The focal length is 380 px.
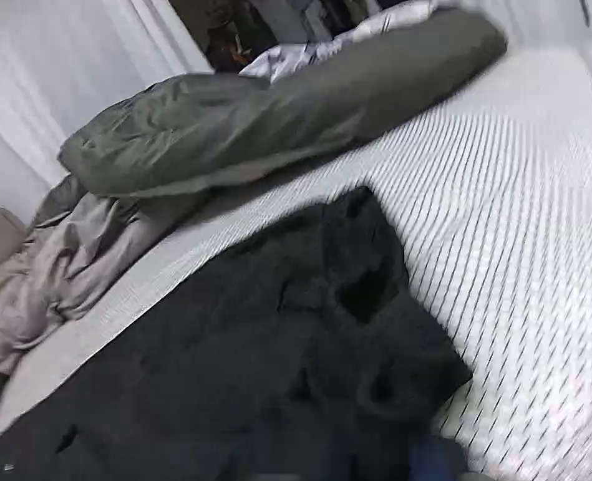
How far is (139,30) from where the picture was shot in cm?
162.6

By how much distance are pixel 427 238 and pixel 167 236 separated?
658mm

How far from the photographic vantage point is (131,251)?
2.662 ft

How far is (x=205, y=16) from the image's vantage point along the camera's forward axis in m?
3.660

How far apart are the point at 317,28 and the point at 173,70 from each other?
279.0 cm

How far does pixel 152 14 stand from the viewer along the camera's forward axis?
1.595m

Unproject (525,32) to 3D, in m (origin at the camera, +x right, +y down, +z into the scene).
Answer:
(1.074, -1.135, 1.496)

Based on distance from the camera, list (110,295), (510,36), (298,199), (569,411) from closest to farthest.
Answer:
(569,411)
(298,199)
(110,295)
(510,36)

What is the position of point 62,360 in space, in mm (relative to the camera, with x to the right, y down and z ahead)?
(-491, 212, 654)

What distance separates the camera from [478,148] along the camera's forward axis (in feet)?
1.193

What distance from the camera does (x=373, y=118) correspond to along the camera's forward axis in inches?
21.55

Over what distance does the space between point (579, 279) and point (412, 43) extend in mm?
542

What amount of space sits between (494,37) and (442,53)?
0.164m

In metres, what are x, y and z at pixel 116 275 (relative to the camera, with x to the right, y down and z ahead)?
(-0.415, 0.062, 0.809)

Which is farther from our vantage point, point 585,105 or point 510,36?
point 510,36

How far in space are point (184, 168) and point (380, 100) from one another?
33.5 centimetres

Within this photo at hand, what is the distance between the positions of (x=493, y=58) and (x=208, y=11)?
13.197 ft

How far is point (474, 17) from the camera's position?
0.606 meters

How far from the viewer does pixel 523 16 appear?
1.455m

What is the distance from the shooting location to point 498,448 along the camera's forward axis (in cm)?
12.9

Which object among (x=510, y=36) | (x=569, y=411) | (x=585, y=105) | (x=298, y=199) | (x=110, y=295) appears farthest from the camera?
(x=510, y=36)

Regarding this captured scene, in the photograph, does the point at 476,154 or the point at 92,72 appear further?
the point at 92,72
